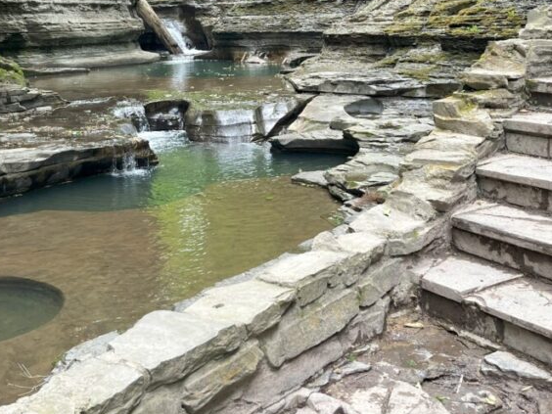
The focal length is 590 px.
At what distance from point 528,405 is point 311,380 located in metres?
0.98

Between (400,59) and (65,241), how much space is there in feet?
27.5

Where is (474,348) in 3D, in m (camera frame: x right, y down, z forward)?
(1.03, 0.73, 3.22)

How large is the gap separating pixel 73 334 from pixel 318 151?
5.78m

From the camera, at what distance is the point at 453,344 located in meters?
3.29

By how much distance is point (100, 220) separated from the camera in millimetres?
6767

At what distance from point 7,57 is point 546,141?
15260 mm

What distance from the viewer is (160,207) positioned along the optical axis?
7.24m

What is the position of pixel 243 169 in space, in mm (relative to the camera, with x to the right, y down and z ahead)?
(-490, -564, 8707)

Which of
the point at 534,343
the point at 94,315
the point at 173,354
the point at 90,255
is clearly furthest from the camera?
the point at 90,255

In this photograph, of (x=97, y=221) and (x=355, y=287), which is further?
(x=97, y=221)

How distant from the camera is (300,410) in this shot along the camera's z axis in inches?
111

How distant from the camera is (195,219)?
6.78 m

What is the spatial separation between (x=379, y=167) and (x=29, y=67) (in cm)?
1187

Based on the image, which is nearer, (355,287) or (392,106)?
(355,287)

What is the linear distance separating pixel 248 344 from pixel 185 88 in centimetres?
1133

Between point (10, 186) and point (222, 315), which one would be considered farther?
point (10, 186)

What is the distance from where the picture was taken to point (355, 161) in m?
8.09

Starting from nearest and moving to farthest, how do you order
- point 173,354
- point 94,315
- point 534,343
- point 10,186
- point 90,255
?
point 173,354 → point 534,343 → point 94,315 → point 90,255 → point 10,186

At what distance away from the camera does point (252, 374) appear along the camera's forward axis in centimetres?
265

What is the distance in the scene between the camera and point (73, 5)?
1708 centimetres

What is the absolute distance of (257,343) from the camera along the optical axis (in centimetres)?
270

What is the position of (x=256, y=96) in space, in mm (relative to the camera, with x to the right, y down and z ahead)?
(-392, -2255, 11792)
